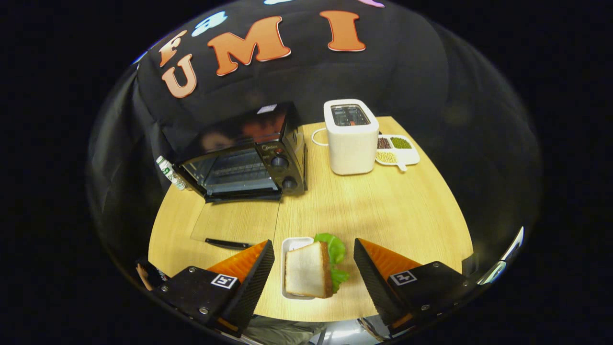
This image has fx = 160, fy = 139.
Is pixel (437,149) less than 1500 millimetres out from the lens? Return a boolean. true
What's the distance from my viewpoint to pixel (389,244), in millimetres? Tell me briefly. Along the camera's viewing axis, pixel (389,244) is 262 millimetres out.
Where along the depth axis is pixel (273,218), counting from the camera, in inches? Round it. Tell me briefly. In camera coordinates, pixel (273,218) has a depth of 14 inches.
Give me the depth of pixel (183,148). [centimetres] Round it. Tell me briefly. The z-distance from the camera to pixel (183,148) is 82 centimetres.
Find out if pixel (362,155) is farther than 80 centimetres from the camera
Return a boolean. false
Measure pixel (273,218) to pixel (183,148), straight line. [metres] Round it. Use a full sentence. The actual distance between pixel (273,218) and pixel (183,148) is close to 1.01 metres.
